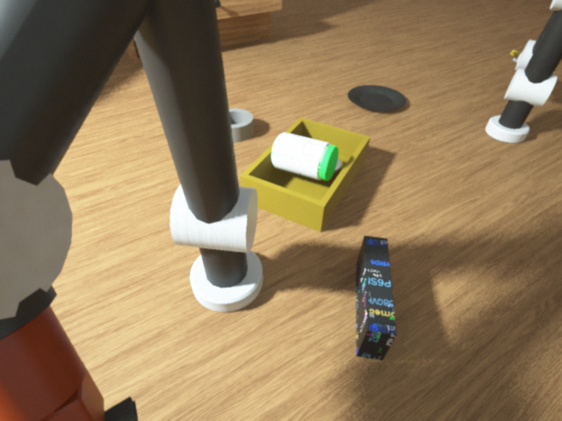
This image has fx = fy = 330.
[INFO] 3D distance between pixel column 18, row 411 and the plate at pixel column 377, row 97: 1201 mm
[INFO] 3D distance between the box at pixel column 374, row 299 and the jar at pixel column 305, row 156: 356 mm
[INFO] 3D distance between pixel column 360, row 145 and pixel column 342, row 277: 355 mm
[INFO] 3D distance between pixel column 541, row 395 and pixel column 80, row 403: 595 mm
